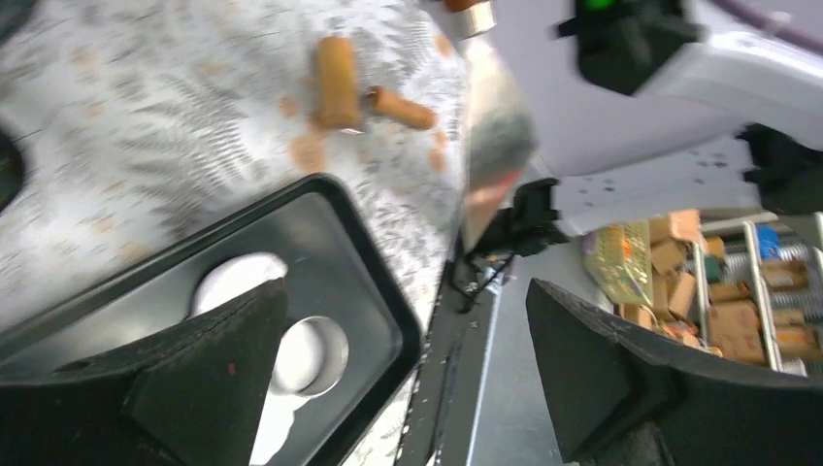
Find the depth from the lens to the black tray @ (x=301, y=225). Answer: 42.1 centimeters.
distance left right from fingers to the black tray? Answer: Left by 11.1 centimeters.
